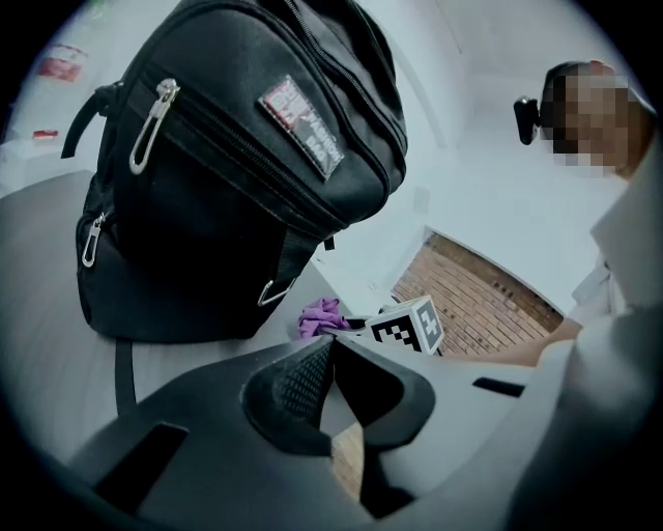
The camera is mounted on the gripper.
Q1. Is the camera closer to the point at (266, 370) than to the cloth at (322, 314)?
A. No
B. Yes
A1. B

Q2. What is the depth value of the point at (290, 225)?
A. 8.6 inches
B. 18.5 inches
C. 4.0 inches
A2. C

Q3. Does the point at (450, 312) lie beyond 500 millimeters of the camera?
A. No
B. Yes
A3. B

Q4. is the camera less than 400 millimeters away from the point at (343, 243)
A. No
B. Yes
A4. A

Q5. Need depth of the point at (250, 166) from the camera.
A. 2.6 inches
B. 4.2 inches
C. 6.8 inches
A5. A

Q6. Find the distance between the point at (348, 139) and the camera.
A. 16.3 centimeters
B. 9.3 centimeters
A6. B

